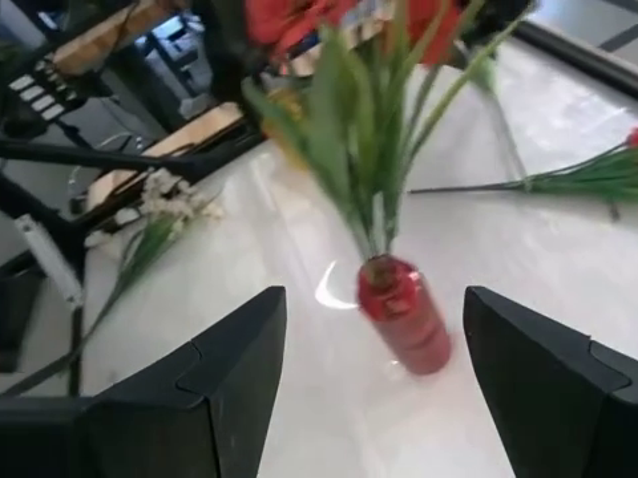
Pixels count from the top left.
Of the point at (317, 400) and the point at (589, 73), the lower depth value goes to the point at (317, 400).
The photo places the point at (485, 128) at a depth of 20.3 inches.
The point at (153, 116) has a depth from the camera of 67.9 inches.
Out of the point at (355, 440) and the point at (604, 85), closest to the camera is the point at (355, 440).
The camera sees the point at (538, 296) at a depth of 14.8 inches.
